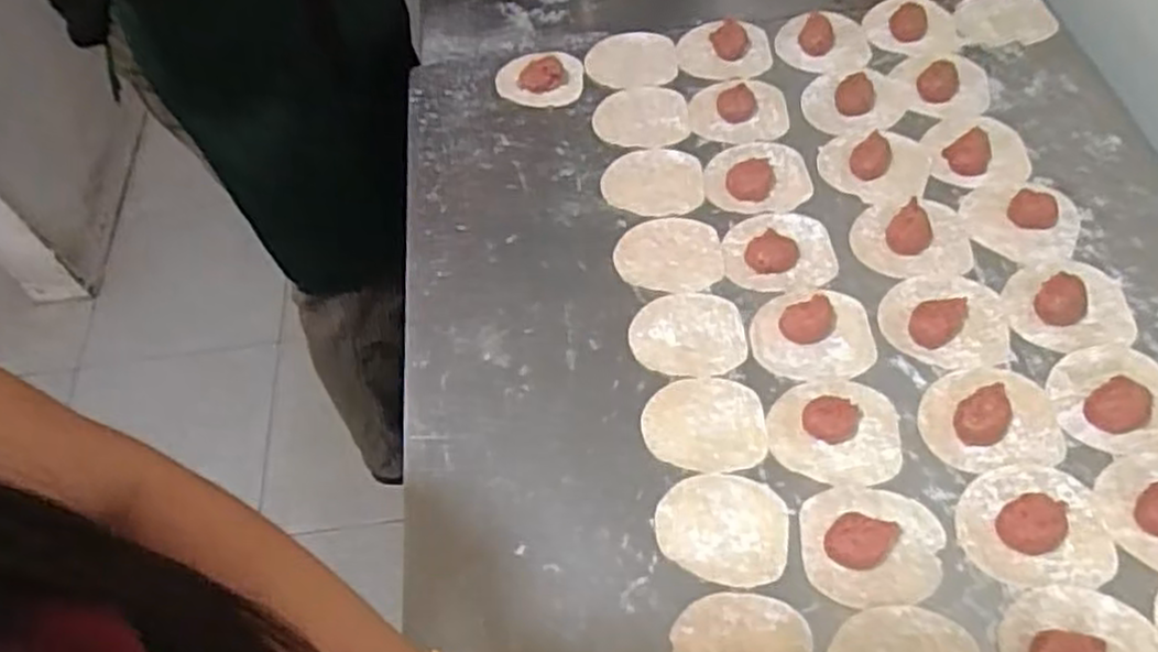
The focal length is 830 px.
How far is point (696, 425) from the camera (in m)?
0.557
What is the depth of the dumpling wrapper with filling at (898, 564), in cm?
49.8
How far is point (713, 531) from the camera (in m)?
0.516
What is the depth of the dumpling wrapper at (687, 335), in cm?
60.2
